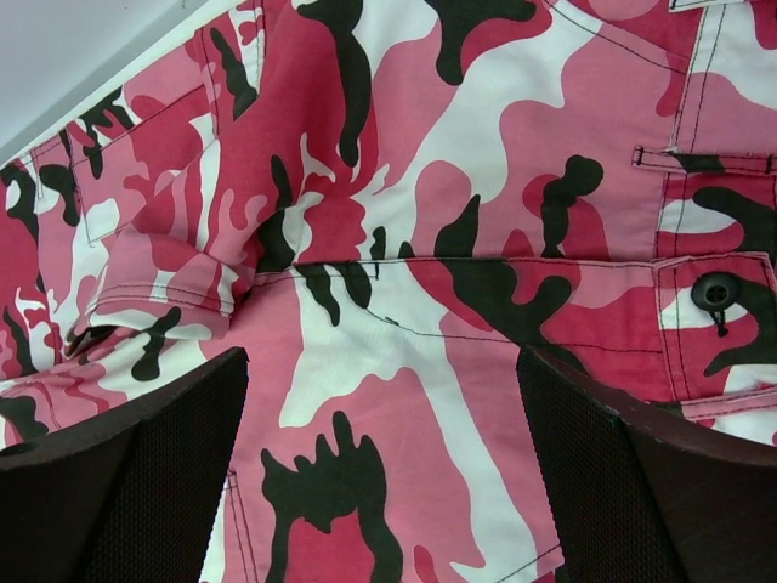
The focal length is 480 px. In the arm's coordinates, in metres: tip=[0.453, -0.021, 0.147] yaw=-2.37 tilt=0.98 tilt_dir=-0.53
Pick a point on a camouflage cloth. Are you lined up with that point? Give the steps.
Camouflage cloth: pixel (379, 194)
Where the gripper would land if it went straight down: (462, 344)
Offset right in the picture ≈ -0.047 m
Offset up in the picture ≈ 0.086 m
Picture right, in the arm's axes = (cos(yaw), sin(yaw)) = (cos(-2.37), sin(-2.37)) = (-0.717, -0.697)
Picture up, in the arm's axes = (-sin(yaw), cos(yaw)) = (0.697, -0.717)
Move = offset right × picture right + offset up × picture up = -0.047 × (-0.717, -0.697) + 0.086 × (0.697, -0.717) = (0.094, -0.029) m
New position = tip + move = (0.453, -0.021) + (0.094, -0.029) = (0.547, -0.050) m
Distance to move = √(0.094² + (-0.029)²) = 0.098 m
Lined up (within 0.02 m)? 0.098 ≥ 0.02, so no
